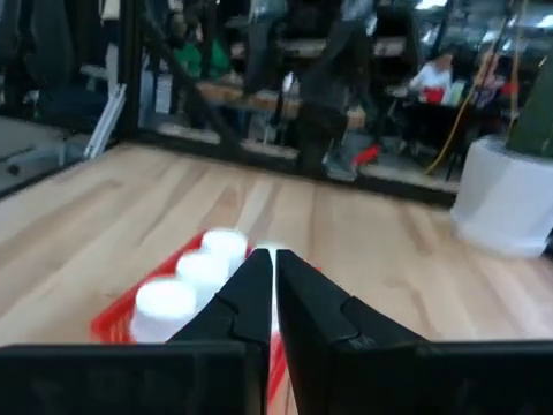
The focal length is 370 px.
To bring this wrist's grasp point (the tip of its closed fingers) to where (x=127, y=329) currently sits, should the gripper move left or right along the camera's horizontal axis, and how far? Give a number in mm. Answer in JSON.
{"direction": "left", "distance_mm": 94}

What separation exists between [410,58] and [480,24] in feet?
13.966

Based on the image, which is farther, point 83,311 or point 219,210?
point 219,210

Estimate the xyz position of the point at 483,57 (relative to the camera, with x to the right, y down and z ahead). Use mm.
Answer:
(1921, -1404, 3614)

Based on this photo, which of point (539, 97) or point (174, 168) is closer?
point (539, 97)

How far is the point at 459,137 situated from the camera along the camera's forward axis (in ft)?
12.099

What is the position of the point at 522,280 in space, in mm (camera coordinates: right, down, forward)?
(310, 93, 497)

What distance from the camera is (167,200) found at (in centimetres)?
51.7

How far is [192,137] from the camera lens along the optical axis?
76.2 cm

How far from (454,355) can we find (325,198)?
1.987 ft

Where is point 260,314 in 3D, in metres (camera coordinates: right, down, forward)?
(-0.003, 0.019, 0.068)

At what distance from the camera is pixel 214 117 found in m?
0.683

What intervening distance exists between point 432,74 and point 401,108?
15.79 inches

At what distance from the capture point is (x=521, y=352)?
37 mm

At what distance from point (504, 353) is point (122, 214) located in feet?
1.535

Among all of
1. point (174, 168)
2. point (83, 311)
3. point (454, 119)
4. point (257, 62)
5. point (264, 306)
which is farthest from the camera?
point (454, 119)

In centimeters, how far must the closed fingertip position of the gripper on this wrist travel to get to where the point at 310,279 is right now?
2.6

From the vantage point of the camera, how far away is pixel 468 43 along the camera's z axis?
3.830m

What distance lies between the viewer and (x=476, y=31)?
379.3cm

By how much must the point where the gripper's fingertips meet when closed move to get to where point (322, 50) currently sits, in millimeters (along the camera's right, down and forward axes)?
(35, -148, 203)

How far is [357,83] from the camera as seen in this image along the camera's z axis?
13.51 inches

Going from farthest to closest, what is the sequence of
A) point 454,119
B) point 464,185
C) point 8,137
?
1. point 454,119
2. point 8,137
3. point 464,185

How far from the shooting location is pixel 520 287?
48.0 cm

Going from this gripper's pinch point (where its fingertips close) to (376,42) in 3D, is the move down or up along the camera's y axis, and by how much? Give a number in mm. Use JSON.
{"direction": "up", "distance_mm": 160}

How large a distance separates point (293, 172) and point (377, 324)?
2.126ft

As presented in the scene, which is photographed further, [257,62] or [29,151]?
[29,151]

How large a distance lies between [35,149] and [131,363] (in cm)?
338.1
